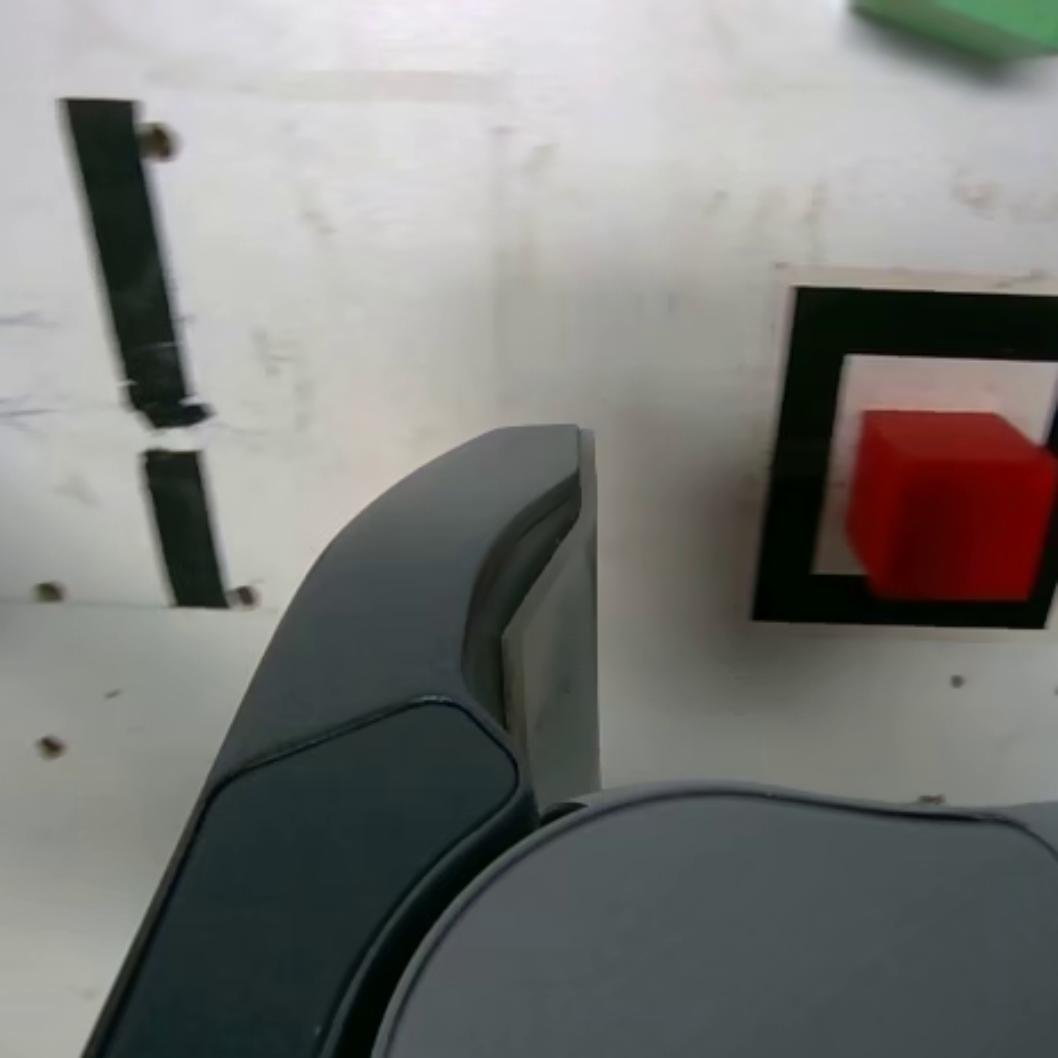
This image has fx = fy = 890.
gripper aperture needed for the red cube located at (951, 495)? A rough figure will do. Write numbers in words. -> Five centimetres
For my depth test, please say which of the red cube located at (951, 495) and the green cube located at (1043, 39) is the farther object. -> The red cube
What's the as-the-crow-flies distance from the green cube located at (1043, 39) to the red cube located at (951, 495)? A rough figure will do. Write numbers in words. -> Ten centimetres
